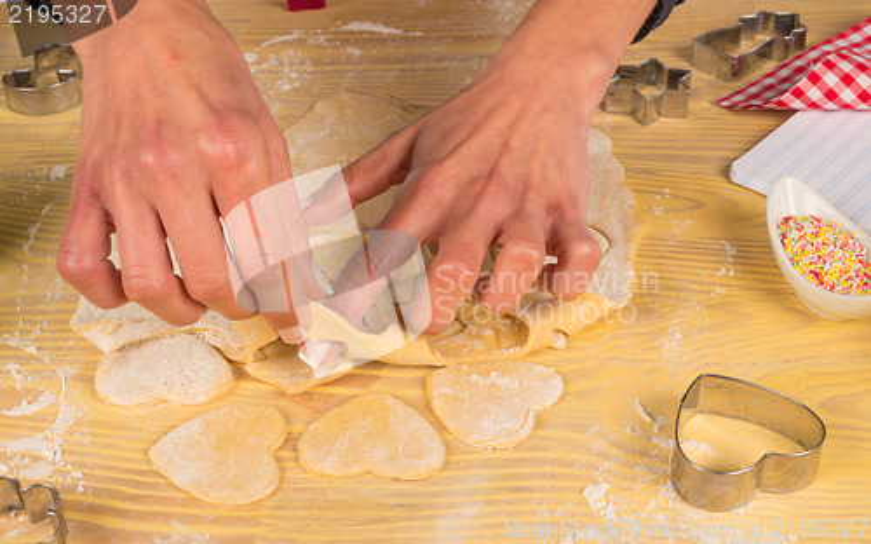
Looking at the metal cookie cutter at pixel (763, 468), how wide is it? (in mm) 65 mm
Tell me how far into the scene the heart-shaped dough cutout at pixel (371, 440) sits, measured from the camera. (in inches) 24.8 in
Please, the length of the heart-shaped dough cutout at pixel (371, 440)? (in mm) 63 mm
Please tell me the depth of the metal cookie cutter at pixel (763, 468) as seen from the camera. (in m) 0.596 m
